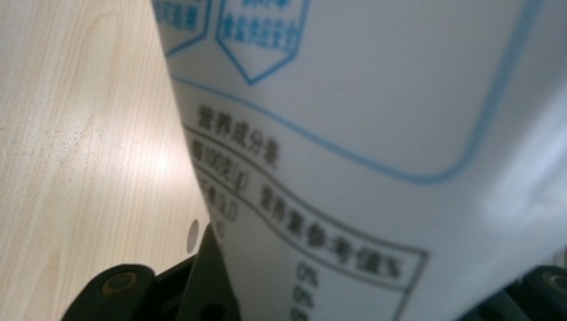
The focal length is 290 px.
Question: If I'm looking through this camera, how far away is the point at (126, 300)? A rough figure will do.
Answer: 6 cm

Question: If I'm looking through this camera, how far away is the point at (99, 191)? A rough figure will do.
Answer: 21 cm

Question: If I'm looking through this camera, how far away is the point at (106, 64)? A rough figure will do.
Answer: 20 cm

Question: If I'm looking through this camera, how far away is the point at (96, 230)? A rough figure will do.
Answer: 21 cm

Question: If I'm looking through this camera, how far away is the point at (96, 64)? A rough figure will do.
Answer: 19 cm

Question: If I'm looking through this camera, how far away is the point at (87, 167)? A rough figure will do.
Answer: 19 cm

